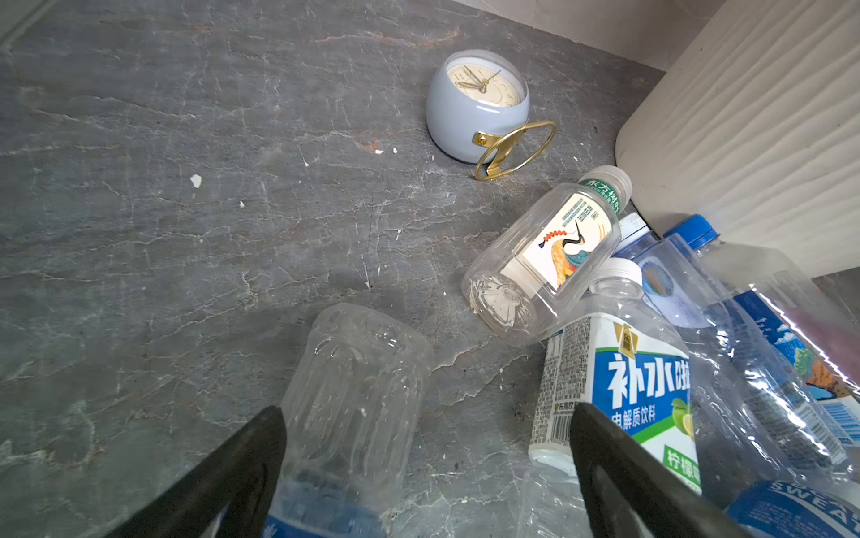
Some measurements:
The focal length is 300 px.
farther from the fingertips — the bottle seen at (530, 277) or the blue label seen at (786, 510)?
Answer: the blue label
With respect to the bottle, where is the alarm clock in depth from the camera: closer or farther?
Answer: farther
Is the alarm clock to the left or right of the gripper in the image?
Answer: right
